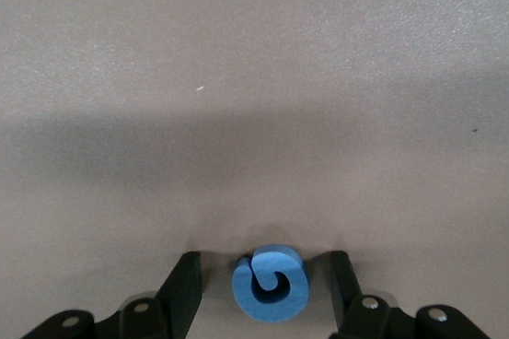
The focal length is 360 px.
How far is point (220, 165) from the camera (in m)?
0.15
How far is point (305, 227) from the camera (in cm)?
15.0
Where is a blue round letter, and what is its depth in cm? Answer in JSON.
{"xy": [271, 285], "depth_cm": 14.5}
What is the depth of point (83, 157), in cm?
14.7
